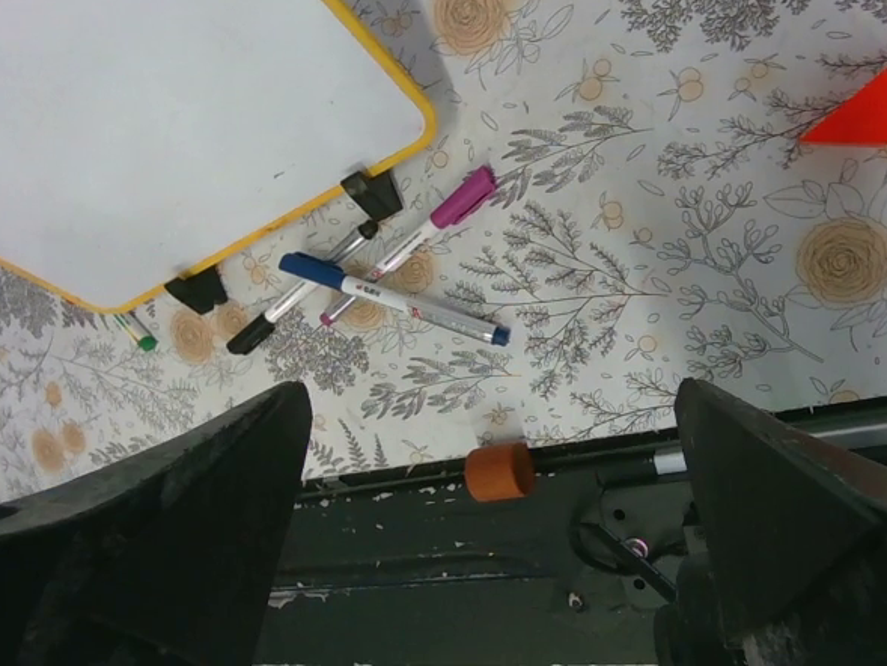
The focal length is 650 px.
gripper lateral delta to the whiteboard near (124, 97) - 17.6 centimeters to the left
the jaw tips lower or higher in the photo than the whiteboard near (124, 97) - lower
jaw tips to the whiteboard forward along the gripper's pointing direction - 19.4 centimeters
